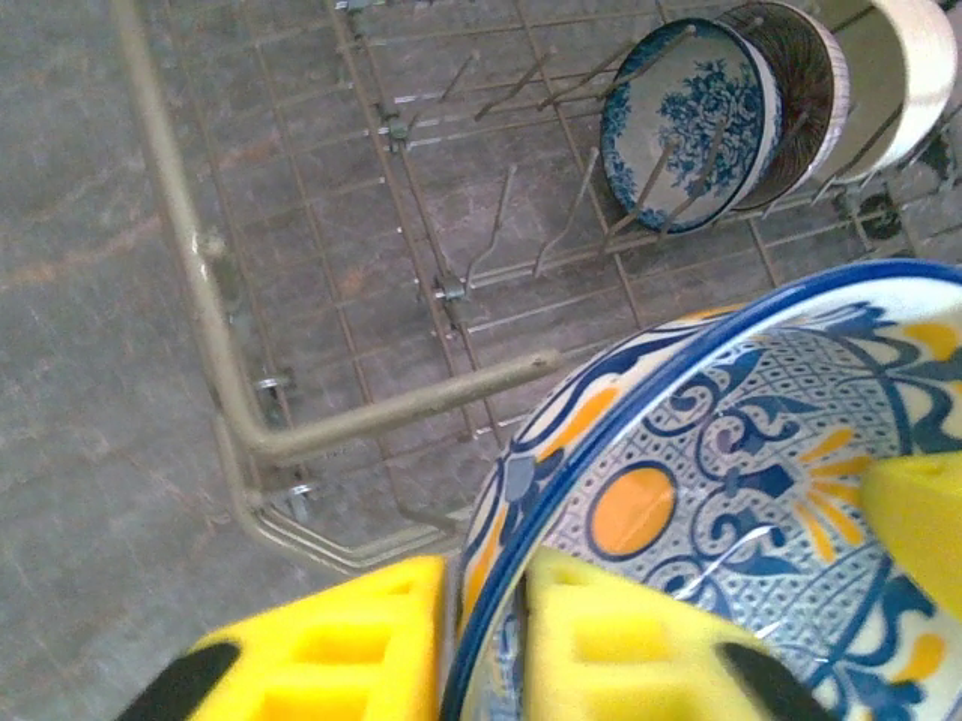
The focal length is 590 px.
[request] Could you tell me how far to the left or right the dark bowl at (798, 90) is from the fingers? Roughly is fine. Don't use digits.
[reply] Seventeen centimetres to the right.
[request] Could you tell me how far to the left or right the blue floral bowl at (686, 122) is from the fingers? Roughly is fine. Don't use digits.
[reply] Thirteen centimetres to the right.
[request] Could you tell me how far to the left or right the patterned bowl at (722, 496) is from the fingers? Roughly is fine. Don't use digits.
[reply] Five centimetres to the right.
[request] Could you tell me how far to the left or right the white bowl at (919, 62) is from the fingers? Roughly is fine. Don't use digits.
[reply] Twenty-four centimetres to the right.
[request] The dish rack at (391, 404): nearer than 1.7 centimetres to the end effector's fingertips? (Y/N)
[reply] N.
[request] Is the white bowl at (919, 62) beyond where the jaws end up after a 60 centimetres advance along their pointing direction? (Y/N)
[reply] N.
